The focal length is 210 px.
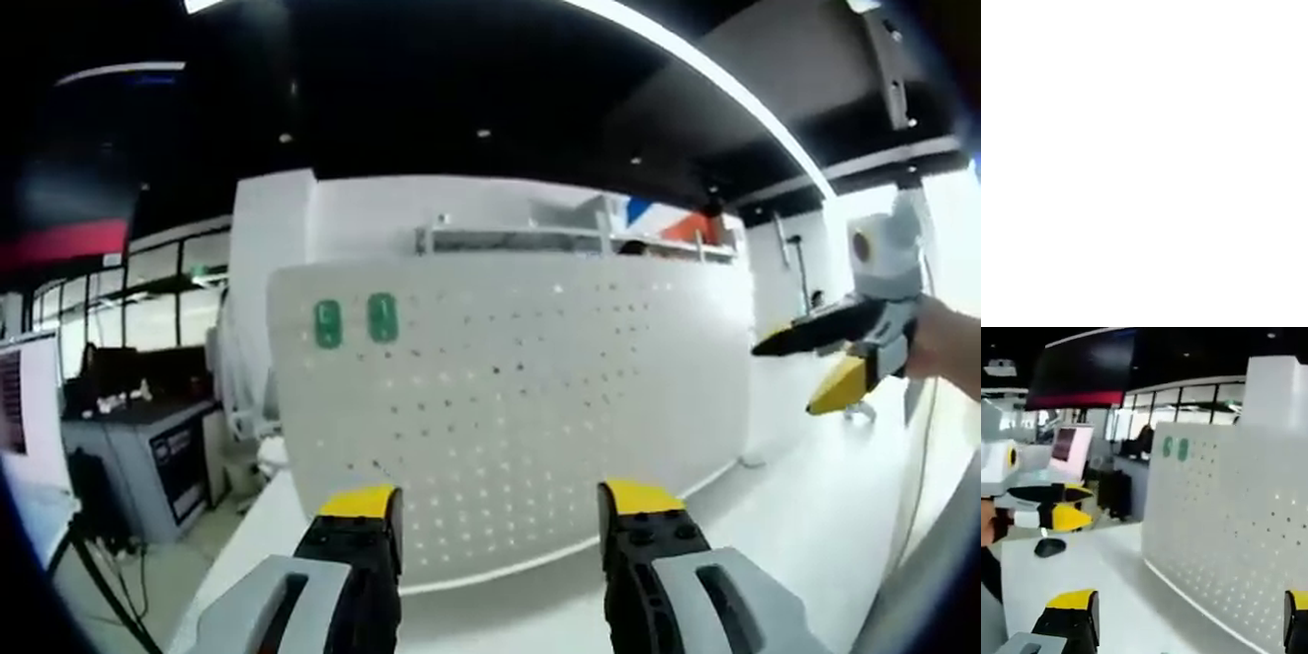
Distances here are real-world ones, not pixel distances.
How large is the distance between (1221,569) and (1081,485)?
65.4 cm

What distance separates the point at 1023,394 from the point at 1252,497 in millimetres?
5397

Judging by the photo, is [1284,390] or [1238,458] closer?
[1238,458]

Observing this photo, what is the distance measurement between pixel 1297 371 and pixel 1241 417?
106.2cm

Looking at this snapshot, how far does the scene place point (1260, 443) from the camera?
0.263 meters

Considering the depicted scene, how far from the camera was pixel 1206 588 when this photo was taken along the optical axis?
1.192ft

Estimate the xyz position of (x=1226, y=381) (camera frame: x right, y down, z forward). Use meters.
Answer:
(1.472, -2.129, 3.428)

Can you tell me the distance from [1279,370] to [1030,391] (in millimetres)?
2753

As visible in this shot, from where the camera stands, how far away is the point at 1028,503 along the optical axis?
235 mm

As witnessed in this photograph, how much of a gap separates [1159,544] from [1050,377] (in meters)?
0.845

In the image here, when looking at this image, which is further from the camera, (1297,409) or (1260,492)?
(1297,409)

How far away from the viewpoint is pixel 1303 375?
73.16 inches

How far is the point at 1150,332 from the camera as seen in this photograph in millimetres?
2616

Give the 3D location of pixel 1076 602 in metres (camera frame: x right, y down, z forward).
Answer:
(-0.038, 0.055, 0.093)

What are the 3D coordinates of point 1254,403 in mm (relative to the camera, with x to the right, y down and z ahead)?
(1409, -1197, 2356)

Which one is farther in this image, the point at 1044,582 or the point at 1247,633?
the point at 1044,582

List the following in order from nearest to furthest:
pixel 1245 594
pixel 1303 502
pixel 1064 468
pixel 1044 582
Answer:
1. pixel 1303 502
2. pixel 1245 594
3. pixel 1044 582
4. pixel 1064 468

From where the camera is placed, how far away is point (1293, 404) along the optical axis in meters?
1.957

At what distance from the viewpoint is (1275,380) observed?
6.717 feet

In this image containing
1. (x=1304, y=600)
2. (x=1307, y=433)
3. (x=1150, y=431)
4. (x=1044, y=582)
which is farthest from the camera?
(x=1150, y=431)

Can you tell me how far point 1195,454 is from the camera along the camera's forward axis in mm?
375

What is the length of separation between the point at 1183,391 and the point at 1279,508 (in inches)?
189.50

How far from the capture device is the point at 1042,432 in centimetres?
427.5
